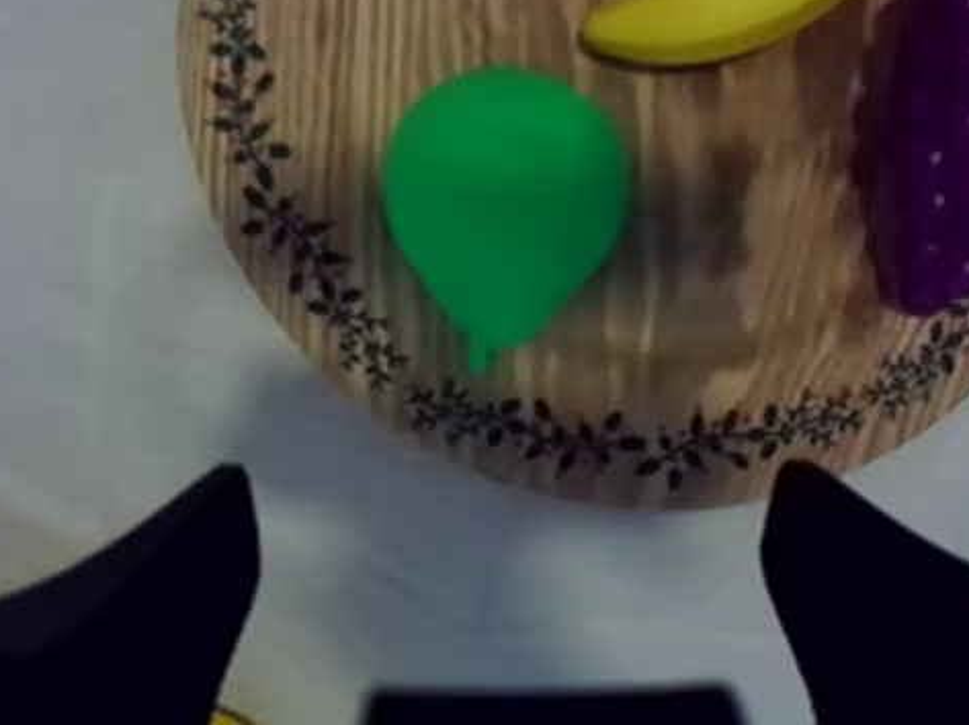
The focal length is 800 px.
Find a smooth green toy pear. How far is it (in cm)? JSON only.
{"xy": [509, 164], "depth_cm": 20.4}
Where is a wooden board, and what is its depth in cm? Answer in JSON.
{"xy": [728, 359], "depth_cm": 26.9}
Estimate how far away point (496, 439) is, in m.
0.278
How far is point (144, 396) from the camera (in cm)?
29.9
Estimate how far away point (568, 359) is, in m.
0.272
